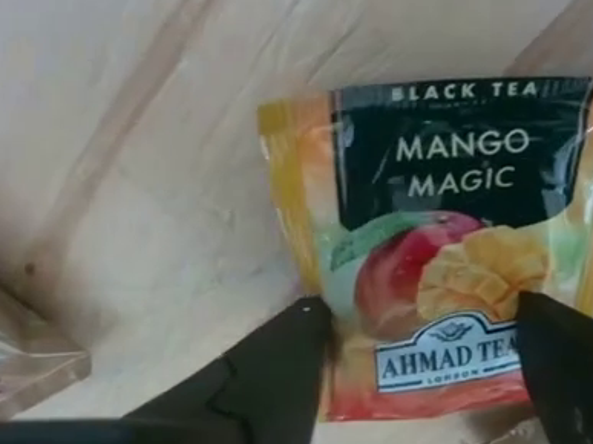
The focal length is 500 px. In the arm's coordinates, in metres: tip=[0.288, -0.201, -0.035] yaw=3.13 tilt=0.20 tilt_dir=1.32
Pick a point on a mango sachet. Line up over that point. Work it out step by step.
Mango sachet: at (460, 238)
Where the gripper would land: (417, 305)
Offset right in the image ≈ 0.007 m
Offset up in the image ≈ 0.024 m
Image right, in the arm's axes = (cos(yaw), sin(yaw)) = (cos(3.13), sin(3.13)) = (-1.000, 0.012)
Image up, in the arm's axes = (-sin(yaw), cos(yaw)) = (-0.012, -1.000)
Move = offset right × image right + offset up × image up = 0.007 × (-1.000, 0.012) + 0.024 × (-0.012, -1.000) = (-0.007, -0.024) m
New position = tip + move = (0.288, -0.201) + (-0.007, -0.024) = (0.281, -0.225) m
Length of the move = √((-0.007)² + (-0.024)²) = 0.025 m
Lined up before the move (within 0.02 m)? 0.025 ≥ 0.02, so no
